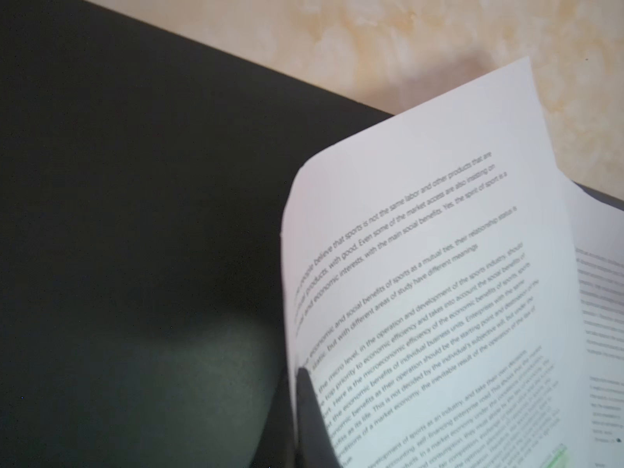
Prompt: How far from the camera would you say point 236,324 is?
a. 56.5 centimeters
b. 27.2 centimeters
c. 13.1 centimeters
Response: c. 13.1 centimeters

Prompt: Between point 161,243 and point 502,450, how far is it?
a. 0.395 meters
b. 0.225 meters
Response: b. 0.225 meters

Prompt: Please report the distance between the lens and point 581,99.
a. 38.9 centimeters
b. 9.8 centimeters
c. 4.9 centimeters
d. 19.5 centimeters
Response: d. 19.5 centimeters

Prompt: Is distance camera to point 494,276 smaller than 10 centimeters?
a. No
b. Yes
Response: a. No

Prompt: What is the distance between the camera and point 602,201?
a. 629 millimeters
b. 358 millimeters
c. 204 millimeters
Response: c. 204 millimeters

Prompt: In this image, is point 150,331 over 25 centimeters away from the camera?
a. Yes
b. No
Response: b. No

